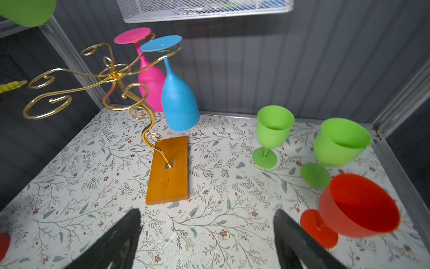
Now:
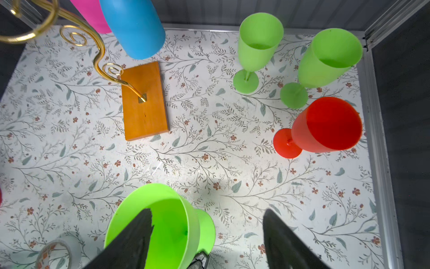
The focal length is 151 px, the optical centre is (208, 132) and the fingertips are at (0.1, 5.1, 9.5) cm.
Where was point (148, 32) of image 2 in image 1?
[188, 114]
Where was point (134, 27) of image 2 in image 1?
[181, 110]
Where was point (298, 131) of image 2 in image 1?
[327, 210]
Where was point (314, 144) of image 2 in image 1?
[350, 226]
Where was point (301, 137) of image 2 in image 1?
[332, 218]
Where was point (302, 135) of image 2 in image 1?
[333, 215]
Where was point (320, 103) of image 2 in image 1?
[343, 177]
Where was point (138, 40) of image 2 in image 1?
[181, 118]
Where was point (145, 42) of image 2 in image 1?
[186, 120]
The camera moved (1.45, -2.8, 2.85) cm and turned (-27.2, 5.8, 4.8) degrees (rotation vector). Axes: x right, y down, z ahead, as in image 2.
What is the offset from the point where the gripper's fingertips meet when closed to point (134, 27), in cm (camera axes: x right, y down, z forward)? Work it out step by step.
In image 1: (181, 110)
Lens distortion: small
Without the rotation = (181, 110) rotated by (27.2, -5.8, -4.8) degrees = (151, 26)
Disparity in x = 151 - 134 = 17 px
Pixels from centre = 151 - 208 = -57 px
Depth = (focal length · move right - pixels from centre · move ahead) / disparity = (151 · 1.45 - (-57) · 2.85) / 17 = (218.95 - (-162.45)) / 17 = 381.4 / 17 = 22.4 cm
Right of the camera ≈ -10.9 cm
Down from the camera ≈ -14.5 cm
Offset = (right, down, depth) - fingertips = (-10.9, -14.5, 22.4) - (0.1, 5.1, 9.5) = (-11.0, -19.6, 12.9) cm
Is that point where the fingertips would close? no
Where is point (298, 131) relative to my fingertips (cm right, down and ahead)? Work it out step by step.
In image 1: (327, 210)
Lens distortion: small, but non-square pixels can throw off triangulation
Depth ≈ 27.0 cm
Right of the camera = (x - centre x) · depth / focal length = (298 - 208) · 27.0 / 151 = 16.1 cm
Down from the camera = (y - centre y) · depth / focal length = (131 - 132) · 27.0 / 151 = -0.2 cm
Offset = (right, down, depth) - fingertips = (16.1, -0.2, 27.0) - (0.1, 5.1, 9.5) = (16.0, -5.3, 17.5) cm
Is that point where the fingertips would close? no
